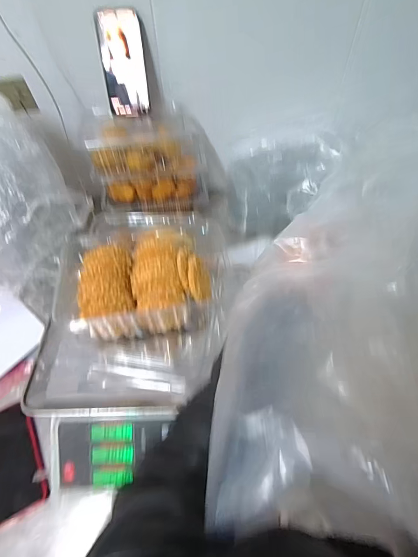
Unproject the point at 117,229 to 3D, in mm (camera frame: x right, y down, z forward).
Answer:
(-195, -105, 688)

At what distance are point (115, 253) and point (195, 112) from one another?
54.2 centimetres

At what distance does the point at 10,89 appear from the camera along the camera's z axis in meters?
0.653

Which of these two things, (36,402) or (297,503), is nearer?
(297,503)

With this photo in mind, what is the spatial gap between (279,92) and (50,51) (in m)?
0.555

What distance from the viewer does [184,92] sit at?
2.758 ft

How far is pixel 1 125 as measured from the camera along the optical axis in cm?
46.3

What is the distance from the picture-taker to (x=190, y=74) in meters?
0.840

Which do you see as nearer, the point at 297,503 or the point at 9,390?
the point at 297,503

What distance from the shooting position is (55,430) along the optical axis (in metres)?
0.435

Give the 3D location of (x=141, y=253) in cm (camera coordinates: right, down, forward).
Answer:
(-10.2, -3.8, 49.1)

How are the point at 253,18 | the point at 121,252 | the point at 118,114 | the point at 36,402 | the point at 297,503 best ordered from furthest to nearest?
the point at 253,18 → the point at 118,114 → the point at 121,252 → the point at 36,402 → the point at 297,503

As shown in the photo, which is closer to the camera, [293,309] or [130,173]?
[293,309]

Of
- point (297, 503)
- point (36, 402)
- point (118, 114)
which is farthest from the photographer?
point (118, 114)

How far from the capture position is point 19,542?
436mm

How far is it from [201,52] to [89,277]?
2.317 feet

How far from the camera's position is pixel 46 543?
43.7 centimetres

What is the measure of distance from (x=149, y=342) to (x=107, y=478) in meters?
0.188

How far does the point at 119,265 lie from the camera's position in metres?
0.471

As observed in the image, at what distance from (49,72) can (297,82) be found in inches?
24.03

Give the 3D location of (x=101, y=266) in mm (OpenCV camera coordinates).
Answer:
(-151, -16, 457)

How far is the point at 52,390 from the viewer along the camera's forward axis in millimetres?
432

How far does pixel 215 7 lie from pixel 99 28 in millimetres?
381
